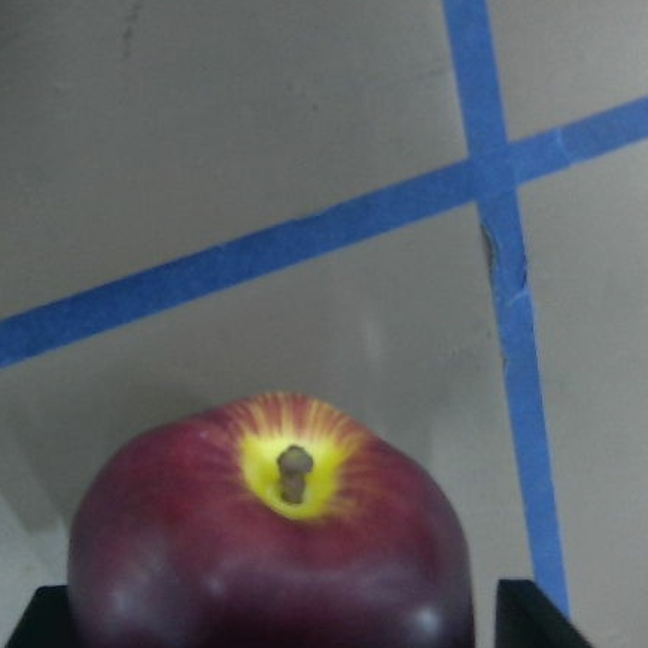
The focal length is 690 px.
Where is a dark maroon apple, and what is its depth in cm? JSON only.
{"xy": [271, 562], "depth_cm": 12.0}
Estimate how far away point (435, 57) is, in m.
0.148
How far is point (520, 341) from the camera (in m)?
0.176
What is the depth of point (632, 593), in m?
0.216
